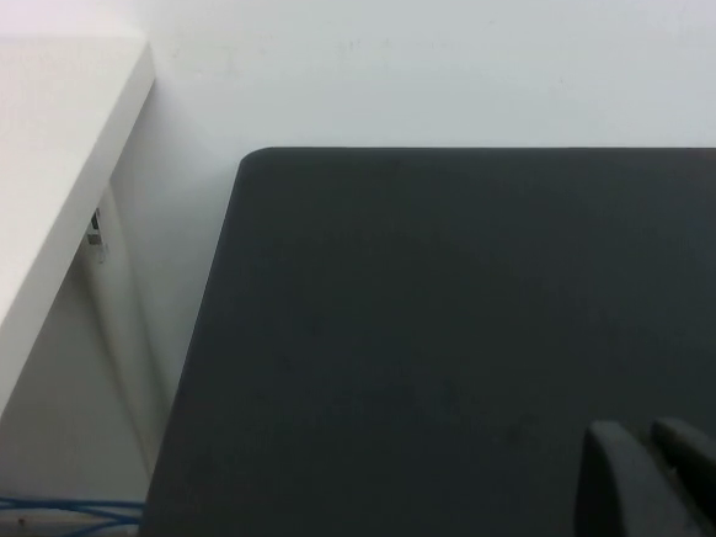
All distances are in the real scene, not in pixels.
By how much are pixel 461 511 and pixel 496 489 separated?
0.073 ft

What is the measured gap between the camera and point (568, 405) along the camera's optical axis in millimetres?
412

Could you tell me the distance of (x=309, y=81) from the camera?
0.615 metres

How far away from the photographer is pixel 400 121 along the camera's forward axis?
0.639m

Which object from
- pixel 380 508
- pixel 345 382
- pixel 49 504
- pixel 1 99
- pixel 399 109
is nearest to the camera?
pixel 380 508

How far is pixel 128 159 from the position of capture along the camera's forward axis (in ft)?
2.147

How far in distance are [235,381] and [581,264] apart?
24.9 centimetres

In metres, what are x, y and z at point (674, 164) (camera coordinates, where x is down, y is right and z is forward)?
(-0.086, 0.261, 0.626)

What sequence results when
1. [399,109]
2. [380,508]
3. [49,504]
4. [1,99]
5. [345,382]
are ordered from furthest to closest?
[49,504], [399,109], [1,99], [345,382], [380,508]

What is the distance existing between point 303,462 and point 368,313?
0.119 meters

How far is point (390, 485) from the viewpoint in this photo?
367 millimetres

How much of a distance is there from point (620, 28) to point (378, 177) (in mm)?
225

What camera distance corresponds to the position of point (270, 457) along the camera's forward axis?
1.245ft

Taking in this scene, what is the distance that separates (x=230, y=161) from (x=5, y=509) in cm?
57.3

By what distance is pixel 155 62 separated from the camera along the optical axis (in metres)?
0.603

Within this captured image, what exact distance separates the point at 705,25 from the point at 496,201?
0.224 meters

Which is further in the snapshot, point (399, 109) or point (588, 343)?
point (399, 109)

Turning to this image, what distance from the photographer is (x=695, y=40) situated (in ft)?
2.006

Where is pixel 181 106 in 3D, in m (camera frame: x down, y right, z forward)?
(-0.134, -0.146, 0.626)

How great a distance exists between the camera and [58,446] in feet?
2.807

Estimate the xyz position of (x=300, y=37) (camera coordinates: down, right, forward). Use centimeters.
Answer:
(-18.1, -4.5, 59.4)

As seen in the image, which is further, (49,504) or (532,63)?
(49,504)

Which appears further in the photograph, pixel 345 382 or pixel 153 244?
pixel 153 244
